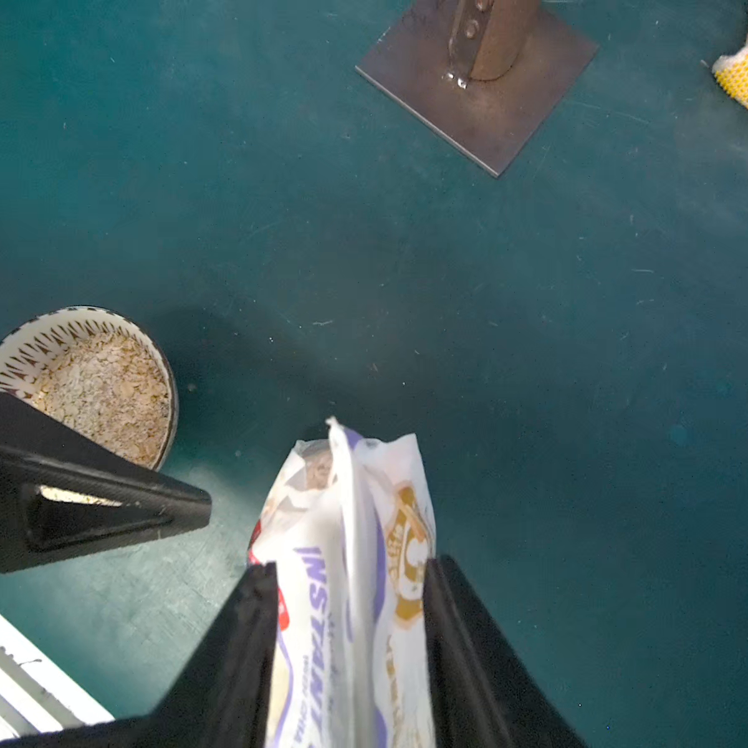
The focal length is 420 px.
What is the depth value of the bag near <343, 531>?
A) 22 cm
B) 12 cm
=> B
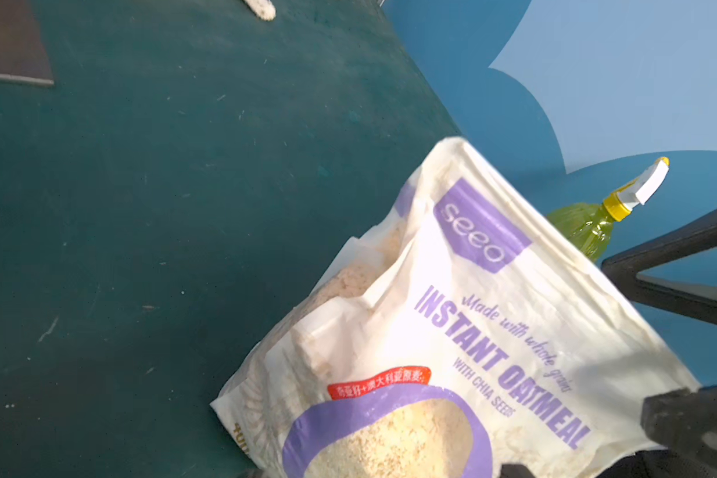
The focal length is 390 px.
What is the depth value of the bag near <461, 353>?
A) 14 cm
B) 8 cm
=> A
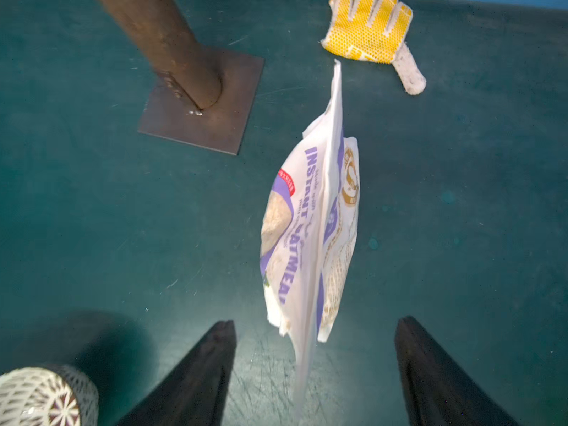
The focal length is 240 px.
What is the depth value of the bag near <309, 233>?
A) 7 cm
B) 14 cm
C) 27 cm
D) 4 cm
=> B
